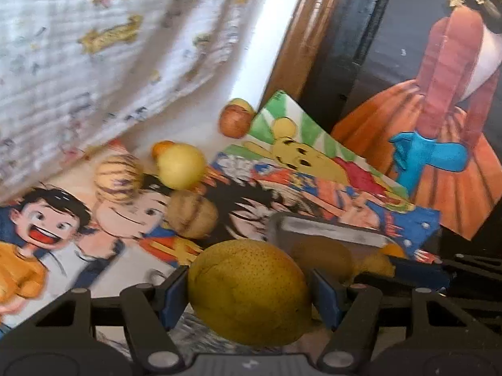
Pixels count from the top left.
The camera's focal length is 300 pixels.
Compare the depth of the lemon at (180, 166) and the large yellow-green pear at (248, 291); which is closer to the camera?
The large yellow-green pear sits closer.
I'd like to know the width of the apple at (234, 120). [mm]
roughly 61 mm
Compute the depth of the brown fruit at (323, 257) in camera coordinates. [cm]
27.2 cm or so.
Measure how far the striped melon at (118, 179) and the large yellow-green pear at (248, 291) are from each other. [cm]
approx 20.5 cm
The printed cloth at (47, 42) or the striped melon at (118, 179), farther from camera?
The striped melon, I'd say.
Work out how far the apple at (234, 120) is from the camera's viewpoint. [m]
I'd say 0.538 m.
